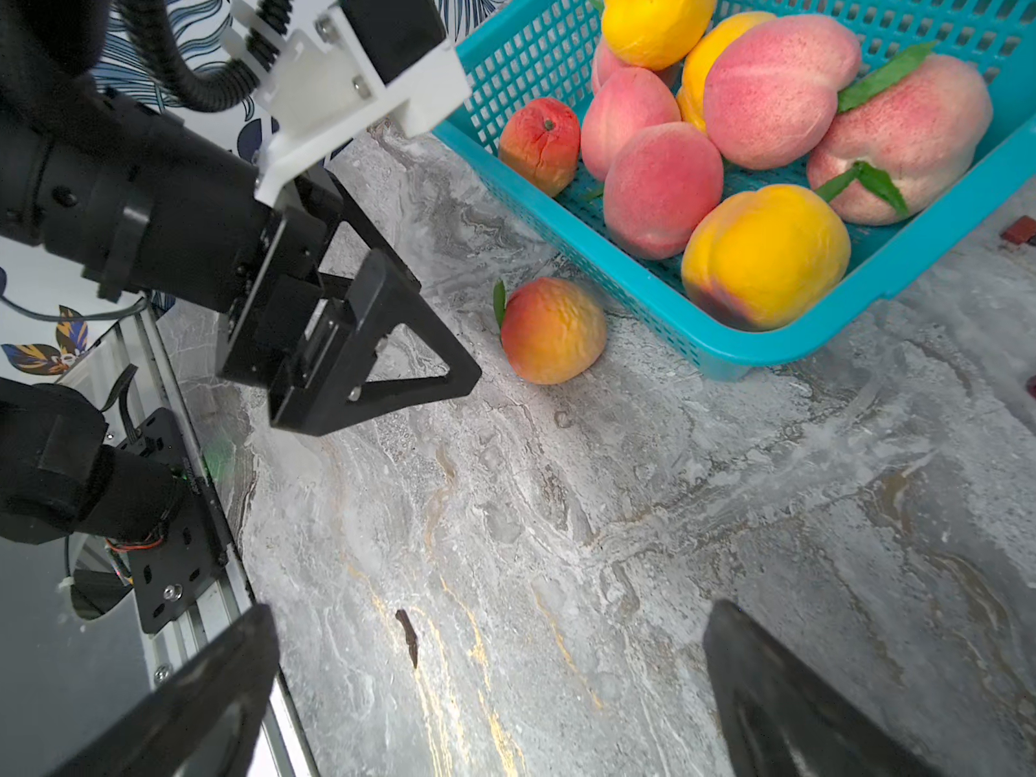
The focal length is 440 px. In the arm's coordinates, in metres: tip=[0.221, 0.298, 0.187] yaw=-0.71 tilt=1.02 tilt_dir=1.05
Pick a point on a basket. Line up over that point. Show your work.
Basket: at (1000, 33)
Spot straight below the gripper: (591, 646)
Gap right in the picture ≈ 0.255 m
Gap up in the picture ≈ 0.264 m
Picture right, in the arm's axes = (cos(yaw), sin(yaw)) = (cos(-0.71), sin(-0.71)) = (0.758, -0.652)
Picture up, in the arm's axes = (-sin(yaw), cos(yaw)) = (0.652, 0.758)
Move = gap right × picture right + gap up × picture up = 0.255 × (0.758, -0.652) + 0.264 × (0.652, 0.758) = (0.365, 0.034) m
New position = tip + move = (0.221, 0.298) + (0.365, 0.034) = (0.586, 0.332) m
Distance to move = √(0.365² + 0.034²) = 0.367 m
Lined up before moving (within 0.02 m)? 0.367 ≥ 0.02, so no
